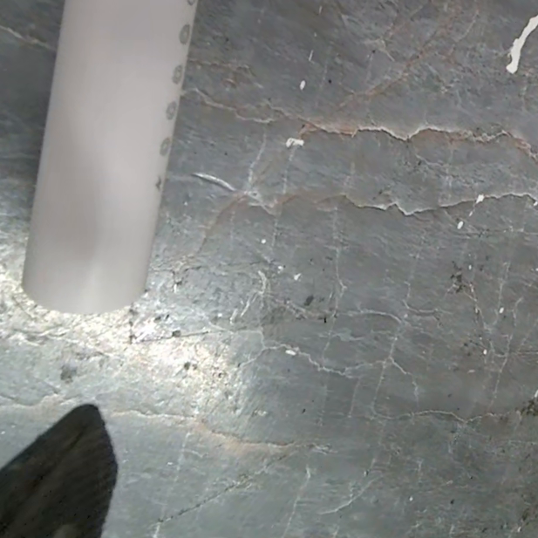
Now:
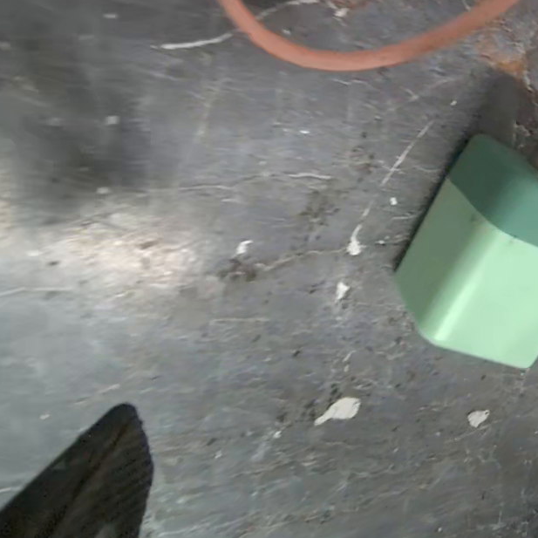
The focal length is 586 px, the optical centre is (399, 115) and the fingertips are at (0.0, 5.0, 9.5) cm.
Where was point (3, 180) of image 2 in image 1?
[445, 344]
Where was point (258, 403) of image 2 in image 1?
[515, 504]
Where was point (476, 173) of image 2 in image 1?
out of view
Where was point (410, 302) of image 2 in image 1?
out of view
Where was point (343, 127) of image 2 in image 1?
out of view
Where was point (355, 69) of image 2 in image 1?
out of view
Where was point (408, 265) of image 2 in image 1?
out of view
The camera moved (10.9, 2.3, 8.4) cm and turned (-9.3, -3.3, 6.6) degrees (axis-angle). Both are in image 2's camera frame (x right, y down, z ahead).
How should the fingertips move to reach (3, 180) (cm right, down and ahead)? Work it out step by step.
Match in image 1: (445, 344)
Lens distortion: small
With the camera's turn undone = (445, 344) rotated by (9.3, 3.3, -6.6) degrees = (496, 233)
Shift in x = 496 − 3 = 493 px
Pixels from centre = 496 − 399 = 97 px
Depth = (focal length × move right − pixels from centre × move ahead) ÷ shift = (586 × 10.9 − 97 × 8.4) ÷ 493 = (6387.4 − 814.8) ÷ 493 = 5572.6 ÷ 493 = 11.3 cm
Right of the camera = (x − centre x) × depth ÷ focal length = (3 − 399) × 11.3 ÷ 586 = -7.6 cm
Down from the camera = (y − centre y) × depth ÷ focal length = (180 − 115) × 11.3 ÷ 586 = 1.3 cm
Offset = (right, down, depth) − fingertips = (-7.6, 1.3, 11.3) − (0.0, 5.0, 9.5) = (-7.6, -3.7, 1.8) cm
Between the fingers? no
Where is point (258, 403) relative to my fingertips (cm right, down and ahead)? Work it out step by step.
Match in image 1: (515, 504)
Lens distortion: small
With the camera's turn undone = (515, 504) rotated by (9.3, 3.3, -6.6) degrees = (575, 368)
Shift in x = 575 − 258 = 317 px
Pixels from centre = 575 − 399 = 176 px
Depth = (focal length × move right − pixels from centre × move ahead) ÷ shift = (586 × 10.9 − 176 × 8.4) ÷ 317 = (6387.4 − 1478.4) ÷ 317 = 4909 ÷ 317 = 15.5 cm
Right of the camera ≈ -3.7 cm
Down from the camera ≈ 7.2 cm
Offset = (right, down, depth) − fingertips = (-3.7, 7.2, 15.5) − (0.0, 5.0, 9.5) = (-3.7, 2.2, 6.0) cm
Between the fingers? no
